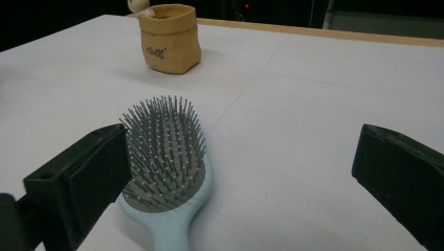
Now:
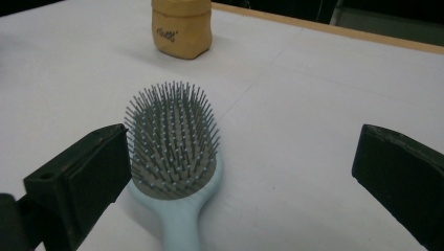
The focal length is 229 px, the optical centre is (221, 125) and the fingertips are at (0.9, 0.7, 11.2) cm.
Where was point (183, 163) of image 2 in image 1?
[171, 174]
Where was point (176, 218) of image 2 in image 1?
[166, 230]
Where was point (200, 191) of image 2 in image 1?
[189, 201]
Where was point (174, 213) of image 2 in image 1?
[164, 225]
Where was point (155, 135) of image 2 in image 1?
[142, 149]
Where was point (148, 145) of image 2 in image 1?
[135, 160]
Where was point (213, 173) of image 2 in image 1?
[202, 182]
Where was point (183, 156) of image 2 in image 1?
[171, 167]
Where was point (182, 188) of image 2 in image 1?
[171, 200]
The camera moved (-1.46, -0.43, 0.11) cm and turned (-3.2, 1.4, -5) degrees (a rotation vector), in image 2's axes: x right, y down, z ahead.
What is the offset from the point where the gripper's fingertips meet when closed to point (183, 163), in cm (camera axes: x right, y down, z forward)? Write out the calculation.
Same point in image 1: (171, 174)
Lens distortion: small
With the camera's turn undone = (171, 174) rotated by (3.2, -1.4, 5) degrees = (162, 156)
Disparity in x = 162 − 183 = -21 px
Pixels from centre = 162 − 221 = -59 px
Depth = (focal length × move right − pixels from centre × move ahead) / disparity = (229 × (-1.46) − (-59) × 0.11) / (-21) = (-334.34 − (-6.49)) / (-21) = -327.85 / (-21) = 15.6 cm
Right of the camera = (x − centre x) × depth / focal length = (183 − 221) × 15.6 / 229 = -2.6 cm
Down from the camera = (y − centre y) × depth / focal length = (163 − 125) × 15.6 / 229 = 2.6 cm
From the fingertips = (right, down, depth) − fingertips = (-2.6, 2.6, 15.6) − (0.9, 0.7, 11.2) = (-3.5, 1.9, 4.4) cm
Between the fingers? no
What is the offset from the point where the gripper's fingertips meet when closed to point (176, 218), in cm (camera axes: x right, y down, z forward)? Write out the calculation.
Same point in image 1: (166, 230)
Lens distortion: small
With the camera's turn undone = (166, 230) rotated by (3.2, -1.4, 5) degrees = (153, 210)
Disparity in x = 153 − 176 = -23 px
Pixels from centre = 153 − 221 = -68 px
Depth = (focal length × move right − pixels from centre × move ahead) / disparity = (229 × (-1.46) − (-68) × 0.11) / (-23) = (-334.34 − (-7.48)) / (-23) = -326.86 / (-23) = 14.2 cm
Right of the camera = (x − centre x) × depth / focal length = (176 − 221) × 14.2 / 229 = -2.8 cm
Down from the camera = (y − centre y) × depth / focal length = (218 − 125) × 14.2 / 229 = 5.8 cm
From the fingertips = (right, down, depth) − fingertips = (-2.8, 5.8, 14.2) − (0.9, 0.7, 11.2) = (-3.7, 5.1, 3.0) cm
Between the fingers? no
